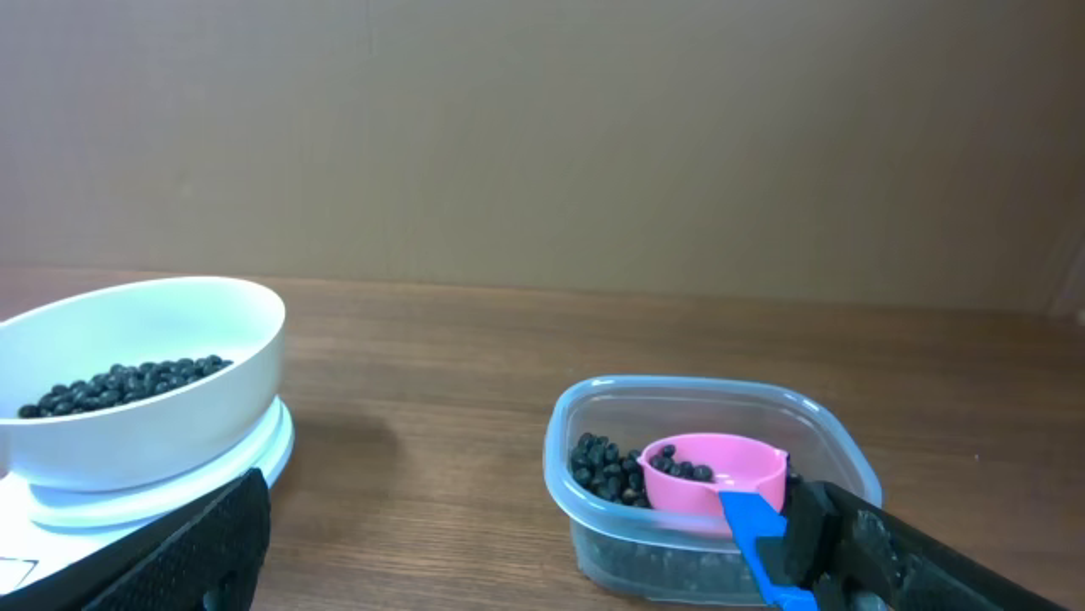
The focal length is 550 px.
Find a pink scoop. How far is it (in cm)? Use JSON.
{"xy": [748, 464], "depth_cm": 31.1}
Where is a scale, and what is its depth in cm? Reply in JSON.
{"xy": [58, 523], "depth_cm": 28.0}
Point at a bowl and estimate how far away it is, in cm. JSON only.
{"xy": [172, 319], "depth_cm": 38.7}
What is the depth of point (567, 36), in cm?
52.9
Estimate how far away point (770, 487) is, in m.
0.276
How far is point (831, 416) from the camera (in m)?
0.305
